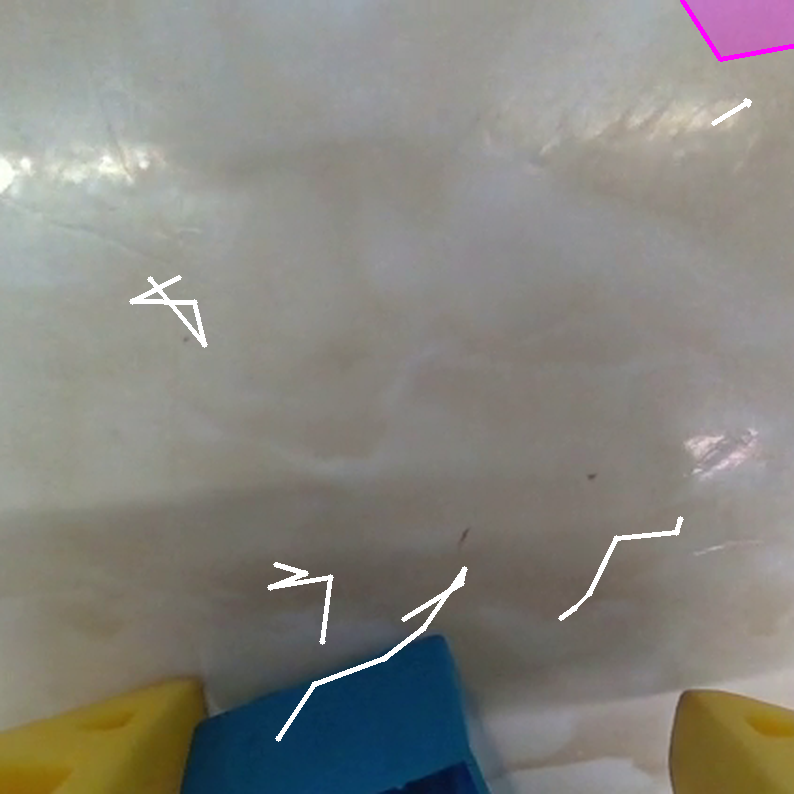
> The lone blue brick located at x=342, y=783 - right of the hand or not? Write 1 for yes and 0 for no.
0
